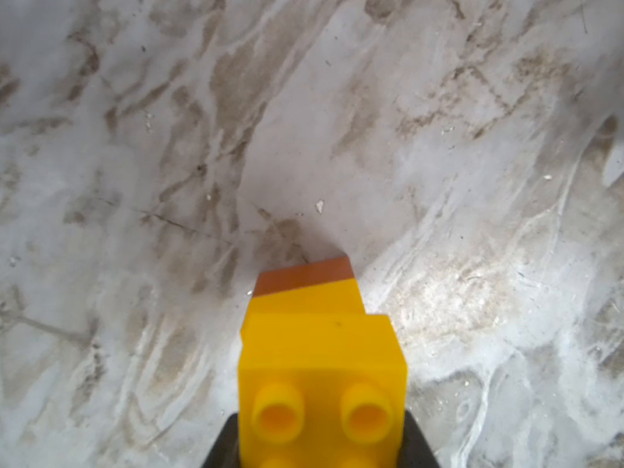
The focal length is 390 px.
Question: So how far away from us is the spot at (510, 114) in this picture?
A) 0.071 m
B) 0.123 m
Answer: B

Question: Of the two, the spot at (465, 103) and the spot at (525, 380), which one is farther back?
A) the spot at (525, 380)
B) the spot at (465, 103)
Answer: A

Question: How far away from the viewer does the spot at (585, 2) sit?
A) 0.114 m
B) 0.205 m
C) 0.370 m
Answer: A

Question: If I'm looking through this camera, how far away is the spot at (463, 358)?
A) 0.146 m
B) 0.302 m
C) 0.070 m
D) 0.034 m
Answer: A

